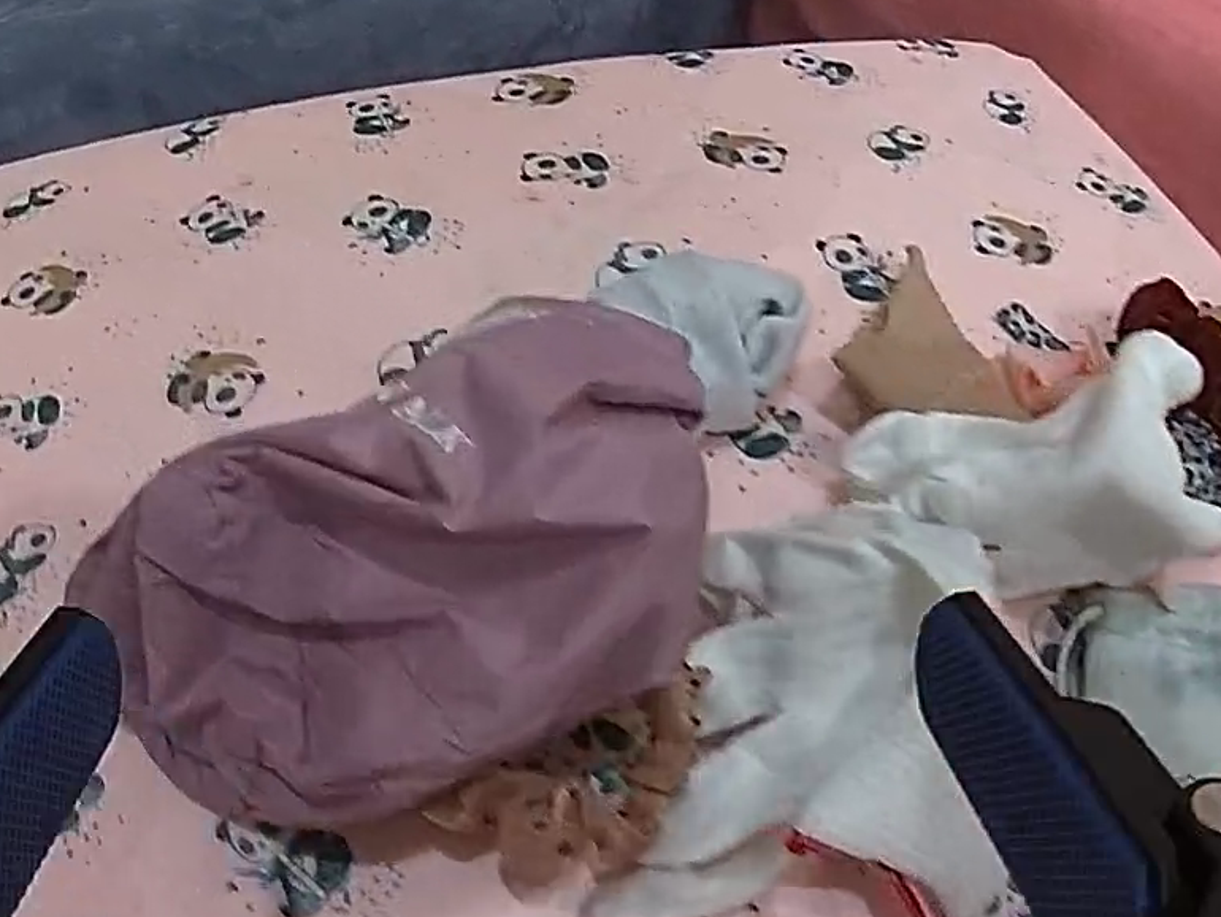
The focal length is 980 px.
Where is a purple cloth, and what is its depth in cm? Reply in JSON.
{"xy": [352, 608], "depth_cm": 18.5}
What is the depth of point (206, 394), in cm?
30.9
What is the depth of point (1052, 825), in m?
0.075
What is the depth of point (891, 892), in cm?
18.9
